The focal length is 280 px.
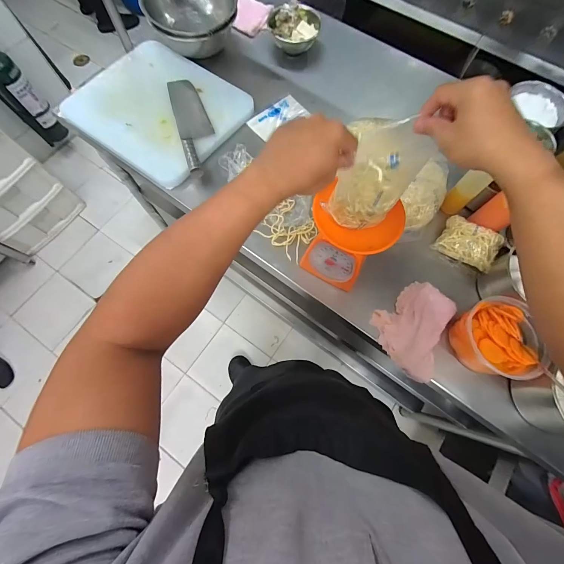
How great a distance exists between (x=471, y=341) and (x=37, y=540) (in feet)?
1.953

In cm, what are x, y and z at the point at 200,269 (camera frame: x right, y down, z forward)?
(-8.0, -1.2, 27.4)

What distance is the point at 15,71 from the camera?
4.588 feet

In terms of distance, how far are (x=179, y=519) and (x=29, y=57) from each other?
220.4 cm

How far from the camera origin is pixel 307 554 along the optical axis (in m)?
0.178

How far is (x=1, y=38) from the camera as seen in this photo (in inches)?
52.71

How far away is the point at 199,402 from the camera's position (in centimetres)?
132.2

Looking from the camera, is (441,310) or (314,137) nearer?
(314,137)

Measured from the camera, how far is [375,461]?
25.3 cm

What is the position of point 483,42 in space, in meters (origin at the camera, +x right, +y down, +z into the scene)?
(0.962, -1.140, 1.333)

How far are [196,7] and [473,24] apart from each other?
1288mm

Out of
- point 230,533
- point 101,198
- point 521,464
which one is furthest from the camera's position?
point 101,198

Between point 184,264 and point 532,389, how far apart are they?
635mm

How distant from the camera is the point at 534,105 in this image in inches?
29.34

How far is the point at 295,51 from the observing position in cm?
83.6

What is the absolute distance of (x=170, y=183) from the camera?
0.675m

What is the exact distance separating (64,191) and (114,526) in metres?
1.858

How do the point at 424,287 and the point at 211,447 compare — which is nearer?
the point at 211,447

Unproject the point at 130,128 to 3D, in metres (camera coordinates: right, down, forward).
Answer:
(-0.378, -0.384, 0.699)

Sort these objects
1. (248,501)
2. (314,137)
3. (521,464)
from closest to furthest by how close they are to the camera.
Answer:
(248,501)
(314,137)
(521,464)

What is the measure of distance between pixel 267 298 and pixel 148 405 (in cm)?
113.7

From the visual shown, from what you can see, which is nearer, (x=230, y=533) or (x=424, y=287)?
(x=230, y=533)

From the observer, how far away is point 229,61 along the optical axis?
2.814 ft
